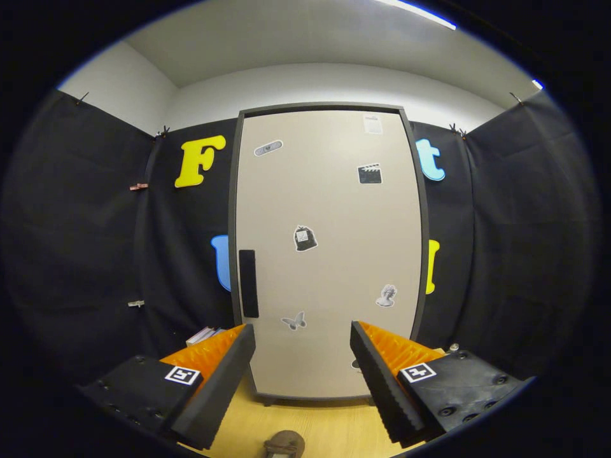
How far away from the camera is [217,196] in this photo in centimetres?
87.0

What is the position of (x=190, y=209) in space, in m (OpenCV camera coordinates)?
(-0.531, -0.108, 0.861)

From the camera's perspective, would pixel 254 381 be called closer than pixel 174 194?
Yes

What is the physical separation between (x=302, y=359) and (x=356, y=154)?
498 mm

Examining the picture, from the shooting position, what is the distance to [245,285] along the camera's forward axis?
371 mm

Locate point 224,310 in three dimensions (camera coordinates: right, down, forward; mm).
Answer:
(-367, 421, 833)

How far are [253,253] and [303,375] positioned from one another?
353mm

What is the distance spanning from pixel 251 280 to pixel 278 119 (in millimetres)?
378

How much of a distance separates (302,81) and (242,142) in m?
1.044

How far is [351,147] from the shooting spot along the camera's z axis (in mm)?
365

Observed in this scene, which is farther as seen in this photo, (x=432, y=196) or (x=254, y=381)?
(x=432, y=196)

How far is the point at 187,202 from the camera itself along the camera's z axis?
33.96 inches

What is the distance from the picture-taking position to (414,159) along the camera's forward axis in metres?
0.351

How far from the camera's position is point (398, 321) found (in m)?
0.349

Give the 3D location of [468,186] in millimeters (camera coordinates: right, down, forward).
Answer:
(877, -274, 853)

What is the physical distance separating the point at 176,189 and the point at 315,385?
1.057m

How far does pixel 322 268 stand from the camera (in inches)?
14.31

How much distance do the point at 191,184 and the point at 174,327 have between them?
83.7cm

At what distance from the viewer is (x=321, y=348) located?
365 mm

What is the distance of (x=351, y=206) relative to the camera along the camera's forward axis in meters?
0.362
